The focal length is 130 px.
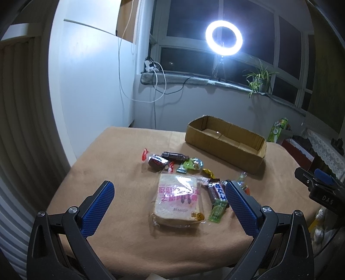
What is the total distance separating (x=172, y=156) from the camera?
342 millimetres

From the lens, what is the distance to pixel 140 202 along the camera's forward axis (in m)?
0.23

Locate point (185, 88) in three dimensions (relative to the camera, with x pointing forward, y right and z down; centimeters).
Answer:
(78.9, 9.4, -34.6)

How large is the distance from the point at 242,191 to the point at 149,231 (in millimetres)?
175

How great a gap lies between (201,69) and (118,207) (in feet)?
5.29

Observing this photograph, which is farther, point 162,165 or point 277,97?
point 277,97

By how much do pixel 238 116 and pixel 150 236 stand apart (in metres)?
0.92

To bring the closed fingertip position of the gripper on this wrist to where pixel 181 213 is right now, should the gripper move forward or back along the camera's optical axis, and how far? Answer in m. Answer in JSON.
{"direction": "forward", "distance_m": 0.055}

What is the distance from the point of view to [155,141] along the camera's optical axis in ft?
1.42

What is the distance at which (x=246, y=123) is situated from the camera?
0.88 meters

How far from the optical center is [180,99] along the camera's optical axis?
0.83 m

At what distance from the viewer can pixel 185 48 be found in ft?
4.05

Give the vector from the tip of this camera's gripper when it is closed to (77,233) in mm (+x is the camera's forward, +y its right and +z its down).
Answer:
(-88, -47, 11)

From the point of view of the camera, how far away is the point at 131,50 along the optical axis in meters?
0.59

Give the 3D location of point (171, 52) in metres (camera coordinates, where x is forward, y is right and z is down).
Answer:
(1.291, 0.013, -1.062)

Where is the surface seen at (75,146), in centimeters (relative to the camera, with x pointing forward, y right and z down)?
(31.0, -26.9, 0.9)

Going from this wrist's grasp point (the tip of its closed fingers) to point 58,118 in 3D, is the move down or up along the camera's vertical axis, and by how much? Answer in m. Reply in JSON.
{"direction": "up", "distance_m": 0.092}

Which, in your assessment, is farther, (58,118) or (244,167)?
(244,167)

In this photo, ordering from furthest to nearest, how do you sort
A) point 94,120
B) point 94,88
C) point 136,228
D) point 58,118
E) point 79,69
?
point 94,120 > point 94,88 > point 79,69 > point 58,118 > point 136,228

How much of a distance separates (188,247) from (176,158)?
0.22m

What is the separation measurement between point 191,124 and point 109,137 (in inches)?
11.34

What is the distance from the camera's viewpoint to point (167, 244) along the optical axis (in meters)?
0.17

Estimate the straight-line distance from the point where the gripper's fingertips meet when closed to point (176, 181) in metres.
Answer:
0.12

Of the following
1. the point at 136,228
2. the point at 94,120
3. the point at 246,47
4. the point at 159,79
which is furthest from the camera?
the point at 246,47

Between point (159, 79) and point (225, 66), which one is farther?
point (225, 66)

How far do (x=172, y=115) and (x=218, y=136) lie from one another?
0.45 metres

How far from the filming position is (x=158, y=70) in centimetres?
79.4
